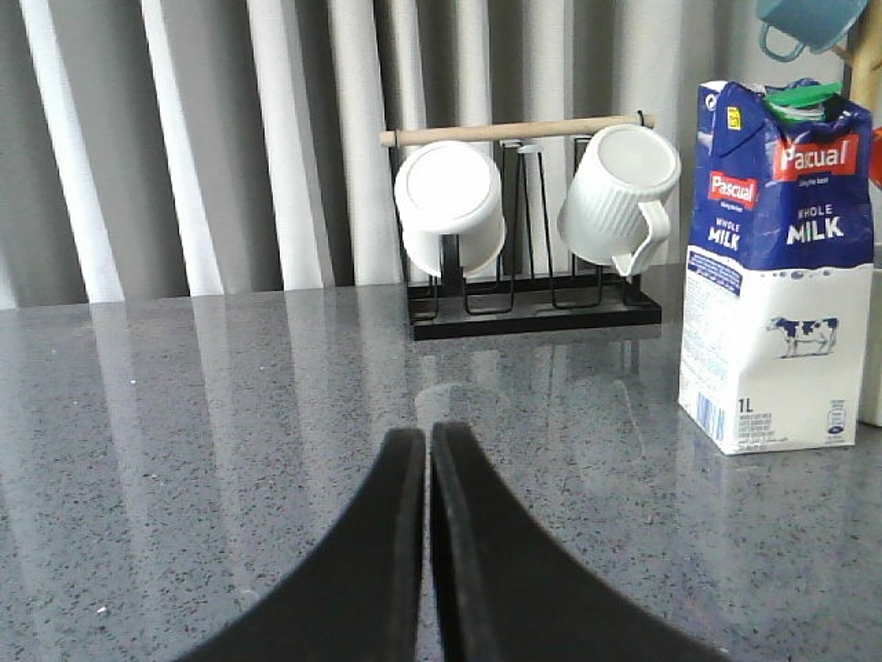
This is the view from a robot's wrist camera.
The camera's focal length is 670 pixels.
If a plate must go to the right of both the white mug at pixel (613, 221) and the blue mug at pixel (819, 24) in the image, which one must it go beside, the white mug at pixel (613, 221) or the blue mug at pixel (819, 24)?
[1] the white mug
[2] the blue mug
[2] the blue mug
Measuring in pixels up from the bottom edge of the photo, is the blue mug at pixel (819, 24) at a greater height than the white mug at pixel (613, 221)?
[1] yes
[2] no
[1] yes
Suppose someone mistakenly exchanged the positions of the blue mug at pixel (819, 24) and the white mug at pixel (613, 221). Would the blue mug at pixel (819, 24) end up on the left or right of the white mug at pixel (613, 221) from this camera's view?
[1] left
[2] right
[1] left
